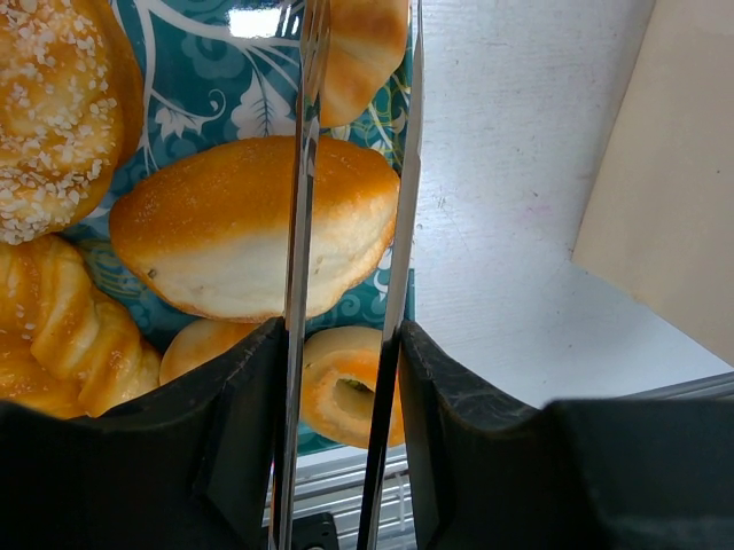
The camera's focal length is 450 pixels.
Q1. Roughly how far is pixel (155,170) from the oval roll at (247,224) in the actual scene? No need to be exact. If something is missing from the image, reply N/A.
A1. The actual distance between pixel (155,170) and the oval roll at (247,224) is close to 77 millimeters.

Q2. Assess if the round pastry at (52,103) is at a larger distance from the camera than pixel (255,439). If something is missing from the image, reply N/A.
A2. Yes

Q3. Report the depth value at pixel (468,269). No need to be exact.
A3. The estimated depth of pixel (468,269) from the camera is 311 millimeters.

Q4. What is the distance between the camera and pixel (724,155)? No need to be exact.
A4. Pixel (724,155) is at a depth of 214 millimeters.

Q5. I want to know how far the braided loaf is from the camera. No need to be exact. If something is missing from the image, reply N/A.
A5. The braided loaf has a depth from the camera of 219 millimeters.

